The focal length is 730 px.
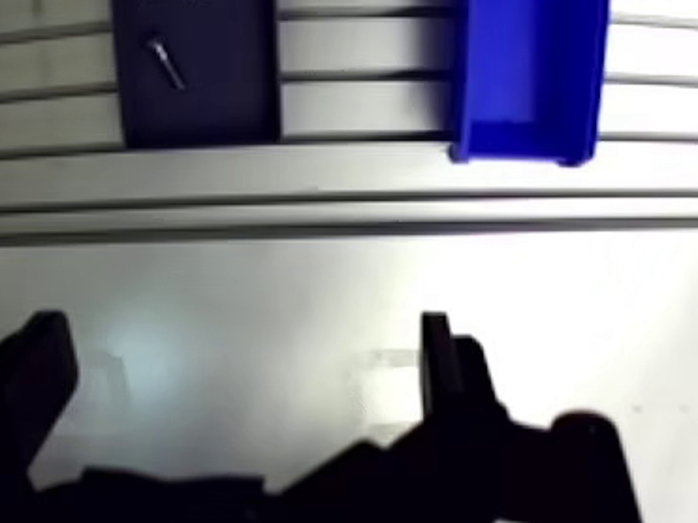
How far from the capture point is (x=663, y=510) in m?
0.716

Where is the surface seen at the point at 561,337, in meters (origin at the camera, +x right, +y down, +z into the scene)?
(0.191, 0.069, 0.628)

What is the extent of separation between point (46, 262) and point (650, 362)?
1.845 ft

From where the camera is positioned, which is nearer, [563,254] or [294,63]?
[294,63]

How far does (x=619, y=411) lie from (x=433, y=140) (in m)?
0.326

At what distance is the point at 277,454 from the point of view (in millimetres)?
674

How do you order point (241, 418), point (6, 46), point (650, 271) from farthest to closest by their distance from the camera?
point (241, 418), point (650, 271), point (6, 46)

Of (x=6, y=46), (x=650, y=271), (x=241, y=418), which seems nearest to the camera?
(x=6, y=46)

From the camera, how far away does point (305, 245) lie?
59.3 cm

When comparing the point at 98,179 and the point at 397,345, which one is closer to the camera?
the point at 98,179

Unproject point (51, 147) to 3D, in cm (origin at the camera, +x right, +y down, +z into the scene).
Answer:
(-25.5, -9.6, 57.6)

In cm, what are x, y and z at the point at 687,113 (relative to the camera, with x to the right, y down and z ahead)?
(29.1, -12.6, 56.2)

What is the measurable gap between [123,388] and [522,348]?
0.366m

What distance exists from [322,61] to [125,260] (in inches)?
9.27

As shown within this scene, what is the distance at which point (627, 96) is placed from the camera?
1.826 feet

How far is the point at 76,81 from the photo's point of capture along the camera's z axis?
21.55 inches

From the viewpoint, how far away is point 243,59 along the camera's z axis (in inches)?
21.24

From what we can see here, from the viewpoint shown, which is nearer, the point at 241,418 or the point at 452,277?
the point at 452,277

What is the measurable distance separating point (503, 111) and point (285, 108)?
174 millimetres

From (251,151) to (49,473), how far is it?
403 mm

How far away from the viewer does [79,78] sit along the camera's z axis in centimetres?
54.7

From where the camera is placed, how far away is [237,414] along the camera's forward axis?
0.656m

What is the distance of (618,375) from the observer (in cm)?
64.6
